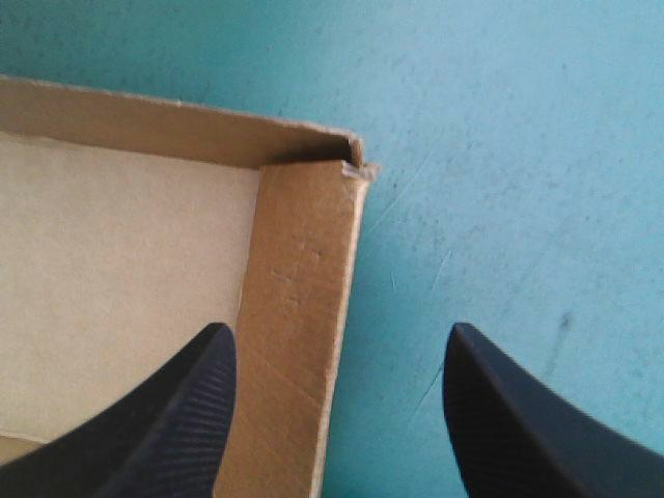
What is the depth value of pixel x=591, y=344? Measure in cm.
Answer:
28.3
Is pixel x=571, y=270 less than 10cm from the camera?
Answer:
Nope.
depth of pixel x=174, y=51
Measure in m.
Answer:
0.308
